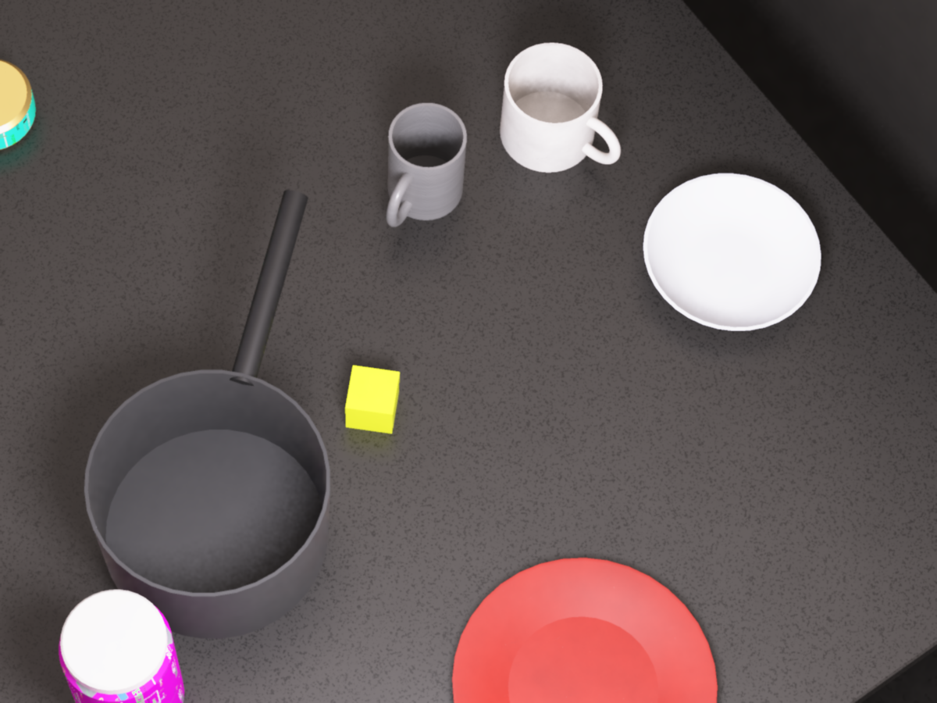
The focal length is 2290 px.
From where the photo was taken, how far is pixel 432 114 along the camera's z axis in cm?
207.0

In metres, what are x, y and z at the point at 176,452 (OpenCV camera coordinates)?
(-0.255, 0.088, 1.997)

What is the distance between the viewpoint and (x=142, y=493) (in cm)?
197.9

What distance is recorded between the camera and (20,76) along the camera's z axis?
6.953 ft

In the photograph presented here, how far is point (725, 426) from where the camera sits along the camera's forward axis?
203.3 centimetres

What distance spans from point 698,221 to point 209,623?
1.943 feet

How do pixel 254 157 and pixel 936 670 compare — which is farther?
pixel 936 670

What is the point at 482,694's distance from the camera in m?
1.905

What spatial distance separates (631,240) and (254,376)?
403mm

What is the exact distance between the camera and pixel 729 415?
203.8cm

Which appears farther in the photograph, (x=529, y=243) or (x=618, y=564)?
(x=529, y=243)

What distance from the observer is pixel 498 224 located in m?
2.112

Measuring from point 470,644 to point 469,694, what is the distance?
0.139 ft

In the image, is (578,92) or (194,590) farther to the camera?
(578,92)

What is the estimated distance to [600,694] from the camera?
1.918 metres

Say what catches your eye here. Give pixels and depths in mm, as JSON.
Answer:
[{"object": "bowl", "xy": [732, 251], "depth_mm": 2105}]

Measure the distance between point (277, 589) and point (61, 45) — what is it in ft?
2.033

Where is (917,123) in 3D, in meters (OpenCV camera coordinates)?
(0.445, -0.226, 2.271)
